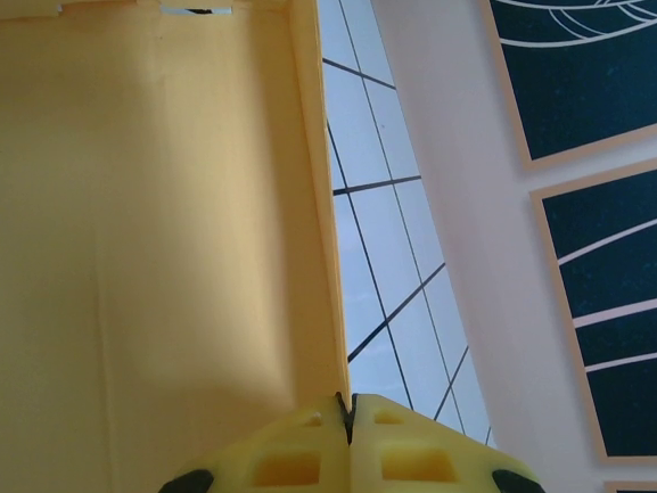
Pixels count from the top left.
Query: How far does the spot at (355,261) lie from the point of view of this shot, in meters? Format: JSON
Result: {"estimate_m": 0.308}
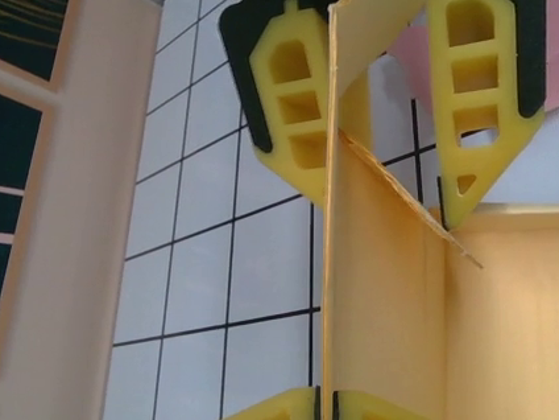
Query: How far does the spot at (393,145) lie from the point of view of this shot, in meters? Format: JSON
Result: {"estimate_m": 0.384}
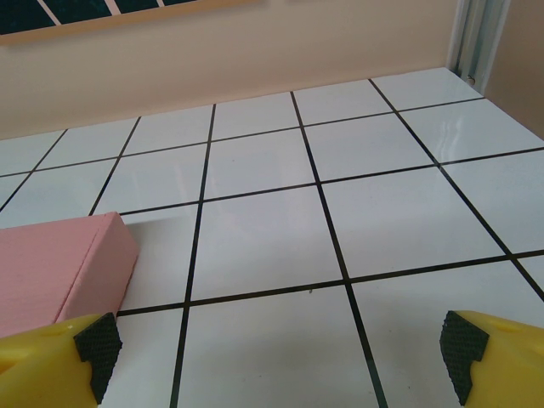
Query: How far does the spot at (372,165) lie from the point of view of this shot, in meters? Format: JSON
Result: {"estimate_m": 0.289}
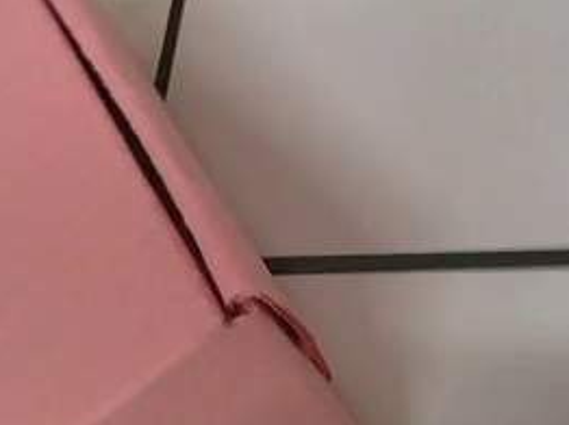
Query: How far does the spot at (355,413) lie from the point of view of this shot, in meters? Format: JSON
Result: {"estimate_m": 0.149}
